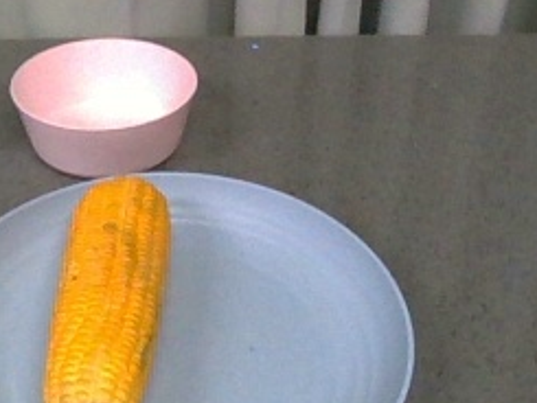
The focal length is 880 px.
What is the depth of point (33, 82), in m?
0.585
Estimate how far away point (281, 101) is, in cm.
62.7
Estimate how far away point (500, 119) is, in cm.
60.5
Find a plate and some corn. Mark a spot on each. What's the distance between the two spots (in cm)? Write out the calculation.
Plate: at (288, 355), depth ≈ 41.3 cm
Corn: at (106, 312), depth ≈ 37.8 cm
Gap across the image ≈ 8.8 cm
Depth gap = 41.3 - 37.8 = 3.5 cm
Total distance = √(gap across the image² + depth gap²) = √(8.8² + 3.5²) = 9.5 cm
